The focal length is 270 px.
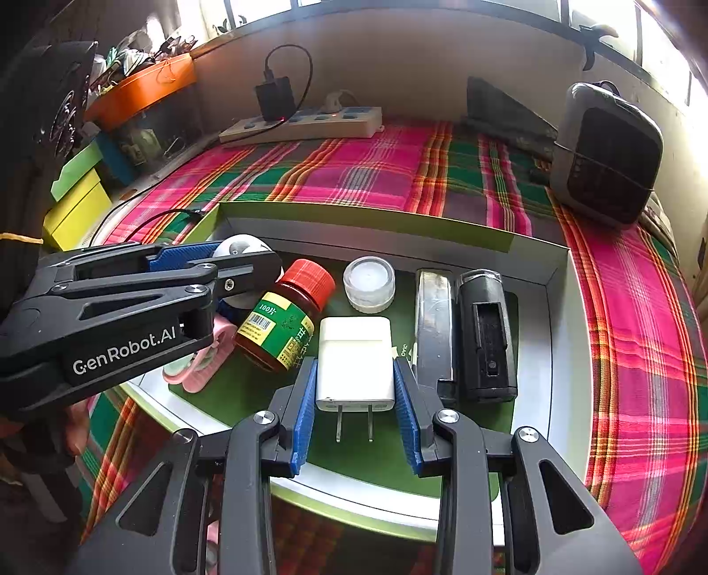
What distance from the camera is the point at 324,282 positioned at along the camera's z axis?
13.7cm

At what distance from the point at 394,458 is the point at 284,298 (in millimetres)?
89

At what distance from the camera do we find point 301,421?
7.9cm

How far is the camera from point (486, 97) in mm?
268

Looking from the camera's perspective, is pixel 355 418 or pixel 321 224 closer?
pixel 355 418

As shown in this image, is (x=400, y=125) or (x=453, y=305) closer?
(x=453, y=305)

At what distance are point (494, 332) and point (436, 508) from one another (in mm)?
85

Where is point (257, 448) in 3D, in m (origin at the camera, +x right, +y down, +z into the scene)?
(-0.027, 0.043, 0.065)

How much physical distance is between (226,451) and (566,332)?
159mm

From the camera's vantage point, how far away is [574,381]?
9.1cm

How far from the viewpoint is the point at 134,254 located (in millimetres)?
109

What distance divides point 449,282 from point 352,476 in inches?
4.46

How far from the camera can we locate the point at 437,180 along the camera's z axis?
0.229 meters

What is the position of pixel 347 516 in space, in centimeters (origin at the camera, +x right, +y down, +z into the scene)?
(-0.2, 7.2, 6.8)

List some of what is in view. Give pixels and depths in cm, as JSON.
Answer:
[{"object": "white charger plug", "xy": [356, 363], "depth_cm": 11.2}]

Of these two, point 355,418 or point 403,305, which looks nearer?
point 355,418

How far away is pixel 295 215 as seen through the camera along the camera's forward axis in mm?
172

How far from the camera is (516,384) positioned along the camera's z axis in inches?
3.89
